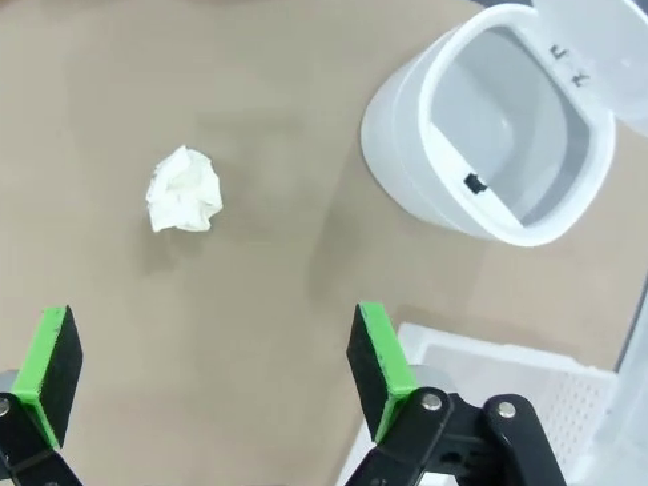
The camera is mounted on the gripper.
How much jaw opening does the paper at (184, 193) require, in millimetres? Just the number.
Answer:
52
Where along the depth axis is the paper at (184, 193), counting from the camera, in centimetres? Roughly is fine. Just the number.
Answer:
35
